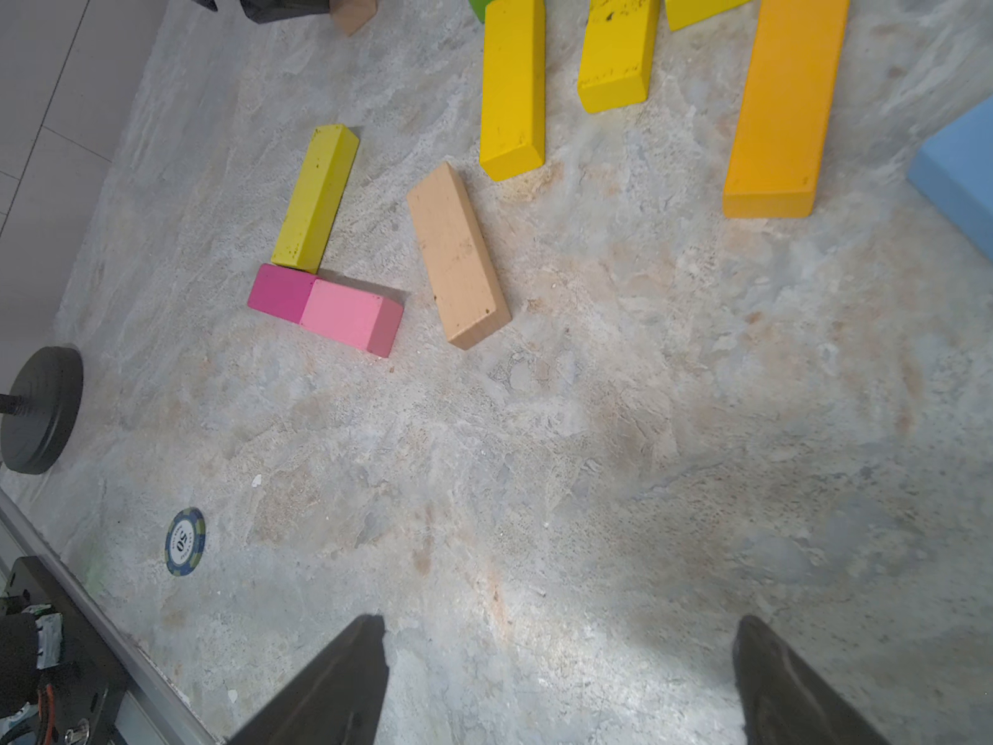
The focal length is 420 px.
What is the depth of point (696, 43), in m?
0.185
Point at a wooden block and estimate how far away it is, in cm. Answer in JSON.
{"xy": [470, 303], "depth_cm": 19.5}
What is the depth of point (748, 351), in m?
0.154
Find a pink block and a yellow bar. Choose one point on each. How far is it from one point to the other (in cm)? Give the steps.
Pink block: at (355, 316), depth ≈ 22.6 cm
Yellow bar: at (330, 156), depth ≈ 26.4 cm
Gap across the image ≈ 10.7 cm
Depth gap = 26.4 - 22.6 = 3.8 cm
Straight-line distance = √(gap across the image² + depth gap²) = √(10.7² + 3.8²) = 11.4 cm
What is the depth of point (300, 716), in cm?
6.6
